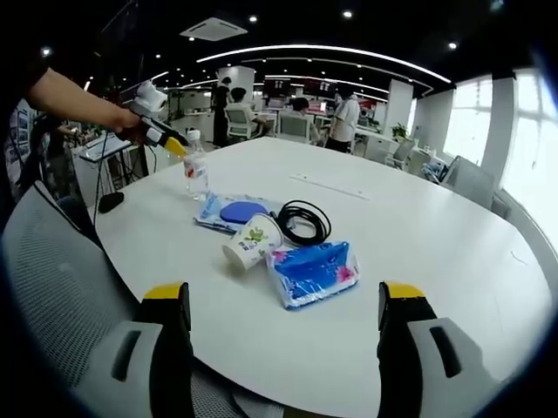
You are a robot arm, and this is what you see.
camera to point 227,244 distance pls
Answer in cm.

26.4 cm

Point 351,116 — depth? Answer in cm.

238.1 cm

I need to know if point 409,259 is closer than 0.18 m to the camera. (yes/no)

No

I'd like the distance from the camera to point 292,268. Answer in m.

0.256 m

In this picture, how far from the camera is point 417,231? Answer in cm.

41.8 cm

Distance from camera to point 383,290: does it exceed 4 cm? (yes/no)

Yes

